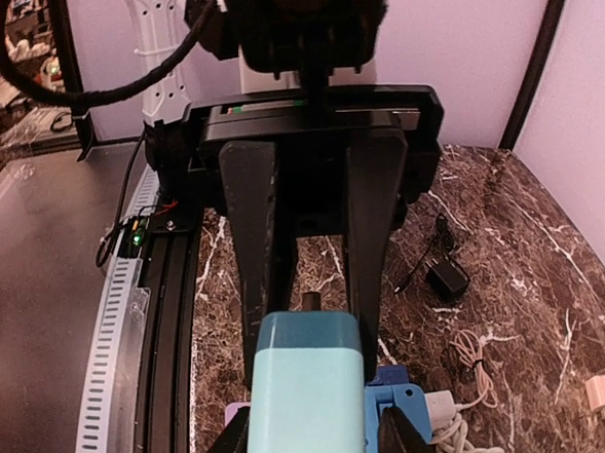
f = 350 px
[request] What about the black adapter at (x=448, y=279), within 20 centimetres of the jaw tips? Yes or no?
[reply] No
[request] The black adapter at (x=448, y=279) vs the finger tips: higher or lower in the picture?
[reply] Higher
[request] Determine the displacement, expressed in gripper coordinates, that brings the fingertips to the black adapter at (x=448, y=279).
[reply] Right 16.7 centimetres, then down 14.3 centimetres, then forward 31.4 centimetres
